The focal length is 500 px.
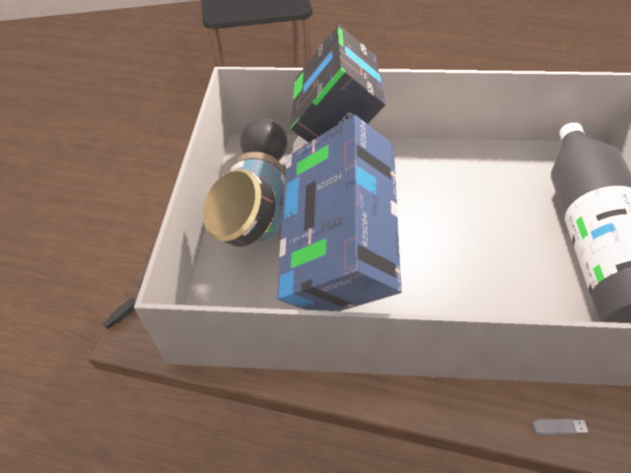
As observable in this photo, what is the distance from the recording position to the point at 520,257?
63.4 centimetres

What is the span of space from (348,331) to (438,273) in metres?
0.197

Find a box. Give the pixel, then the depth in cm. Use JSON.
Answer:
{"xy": [340, 221], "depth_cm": 45.7}

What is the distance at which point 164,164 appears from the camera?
211.0 centimetres

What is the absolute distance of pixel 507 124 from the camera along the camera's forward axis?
2.483 feet

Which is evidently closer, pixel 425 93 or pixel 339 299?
pixel 339 299

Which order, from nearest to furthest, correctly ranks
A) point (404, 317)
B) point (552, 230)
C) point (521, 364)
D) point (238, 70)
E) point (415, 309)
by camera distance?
point (404, 317), point (521, 364), point (415, 309), point (552, 230), point (238, 70)

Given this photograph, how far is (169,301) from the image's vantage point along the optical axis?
54.3 centimetres

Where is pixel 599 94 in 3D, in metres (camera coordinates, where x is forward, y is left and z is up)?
(0.707, -0.403, 0.202)

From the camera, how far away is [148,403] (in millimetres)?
1456

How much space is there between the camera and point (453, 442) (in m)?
0.497

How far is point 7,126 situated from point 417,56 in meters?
2.015

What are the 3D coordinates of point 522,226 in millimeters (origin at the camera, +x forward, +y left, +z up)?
(667, -276, 14)

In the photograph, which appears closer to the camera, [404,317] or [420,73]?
[404,317]

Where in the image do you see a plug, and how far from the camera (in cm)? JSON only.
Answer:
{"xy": [559, 427], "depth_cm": 49.6}

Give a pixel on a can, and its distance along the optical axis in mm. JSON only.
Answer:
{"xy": [239, 208], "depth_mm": 544}

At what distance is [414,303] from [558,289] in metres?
0.176

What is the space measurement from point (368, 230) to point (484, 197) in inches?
12.53

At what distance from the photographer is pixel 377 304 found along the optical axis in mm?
595

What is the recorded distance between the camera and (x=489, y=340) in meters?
0.471
